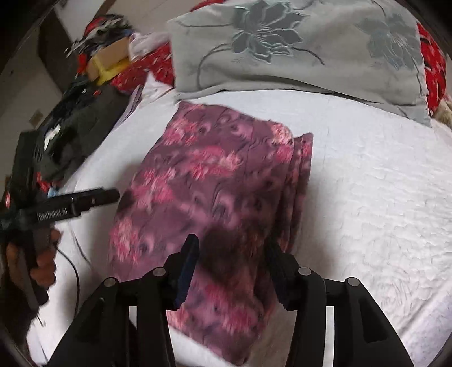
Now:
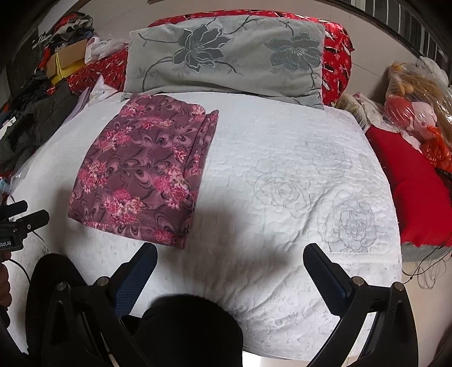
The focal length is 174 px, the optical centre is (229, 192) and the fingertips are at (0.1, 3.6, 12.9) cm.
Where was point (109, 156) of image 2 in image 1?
[143, 222]
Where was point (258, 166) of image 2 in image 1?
[368, 254]
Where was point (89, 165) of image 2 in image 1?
[120, 223]
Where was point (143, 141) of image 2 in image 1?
[192, 207]
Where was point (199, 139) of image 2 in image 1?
[287, 207]
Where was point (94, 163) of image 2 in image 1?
[125, 224]
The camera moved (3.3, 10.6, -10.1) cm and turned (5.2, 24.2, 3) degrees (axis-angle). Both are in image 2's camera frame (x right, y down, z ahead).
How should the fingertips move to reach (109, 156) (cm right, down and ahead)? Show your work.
In image 1: (143, 222)
Lens distortion: too large to triangulate
Estimated depth ≈ 21.3 cm
Right of the camera ≈ -18.1 cm
Down from the camera ≈ -5.3 cm
From the fingertips = (right, down, depth) − fingertips = (-18.1, -5.3, 21.3) − (0.1, 3.6, 12.9) = (-18.2, -8.9, 8.4) cm
Between the fingers? no
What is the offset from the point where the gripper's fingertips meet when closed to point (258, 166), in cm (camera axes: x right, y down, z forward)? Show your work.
In image 1: (368, 254)
Lens distortion: too large to triangulate
Estimated depth ≈ 25.7 cm
Right of the camera = (x − centre x) × depth ÷ focal length = (258 − 229) × 25.7 ÷ 174 = 4.3 cm
Down from the camera = (y − centre y) × depth ÷ focal length = (166 − 192) × 25.7 ÷ 174 = -3.8 cm
From the fingertips = (right, down, depth) − fingertips = (4.3, -3.8, 25.7) − (0.1, 3.6, 12.9) = (4.2, -7.4, 12.8) cm
Between the fingers? no
